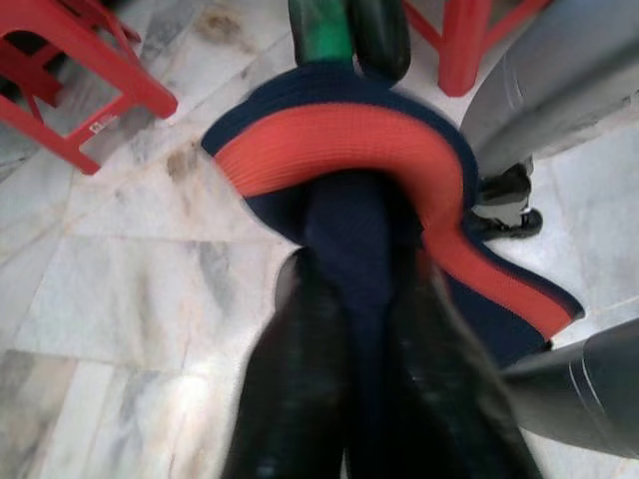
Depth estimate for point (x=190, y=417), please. 887 millimetres, roughly.
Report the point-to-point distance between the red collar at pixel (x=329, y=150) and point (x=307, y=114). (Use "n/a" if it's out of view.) About 8 millimetres.
